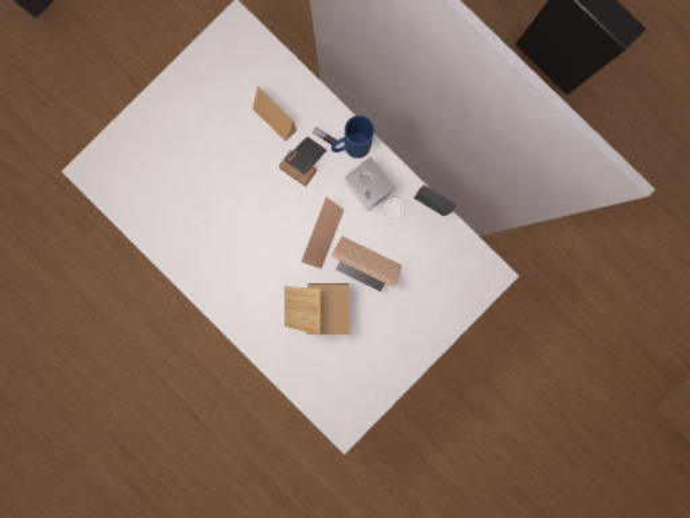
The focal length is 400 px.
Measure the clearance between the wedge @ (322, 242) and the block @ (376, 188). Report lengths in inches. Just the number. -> 1.6
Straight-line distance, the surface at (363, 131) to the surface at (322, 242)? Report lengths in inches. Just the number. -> 11.4
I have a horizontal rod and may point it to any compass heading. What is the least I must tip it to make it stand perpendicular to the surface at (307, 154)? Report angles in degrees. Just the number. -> 60
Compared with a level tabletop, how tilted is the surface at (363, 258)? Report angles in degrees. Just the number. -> 54
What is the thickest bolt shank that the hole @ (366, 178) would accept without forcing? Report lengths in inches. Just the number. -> 1.2
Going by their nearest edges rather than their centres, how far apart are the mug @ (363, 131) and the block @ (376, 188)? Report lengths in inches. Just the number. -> 0.9
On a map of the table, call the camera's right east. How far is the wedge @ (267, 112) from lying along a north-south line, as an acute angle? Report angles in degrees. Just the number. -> 46
